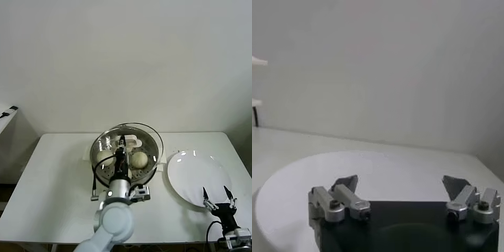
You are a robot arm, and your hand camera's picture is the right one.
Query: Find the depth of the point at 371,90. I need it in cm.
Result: 62.5 centimeters
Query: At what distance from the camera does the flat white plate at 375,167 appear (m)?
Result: 0.457 meters
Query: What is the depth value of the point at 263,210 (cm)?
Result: 26.9 centimeters
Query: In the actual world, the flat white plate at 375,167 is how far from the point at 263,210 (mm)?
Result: 229 millimeters
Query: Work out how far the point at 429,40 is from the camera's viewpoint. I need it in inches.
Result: 23.2 inches
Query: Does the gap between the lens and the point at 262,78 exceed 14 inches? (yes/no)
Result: Yes
